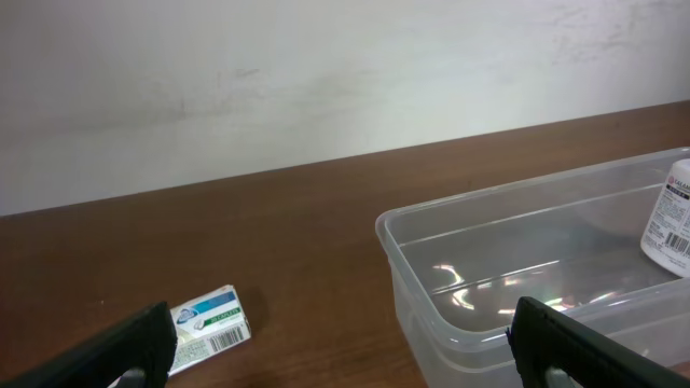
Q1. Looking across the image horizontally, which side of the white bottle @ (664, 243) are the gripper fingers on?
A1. left

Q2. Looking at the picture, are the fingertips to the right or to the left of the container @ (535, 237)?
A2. left

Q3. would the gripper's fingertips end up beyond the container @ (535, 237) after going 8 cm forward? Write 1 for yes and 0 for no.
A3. 0

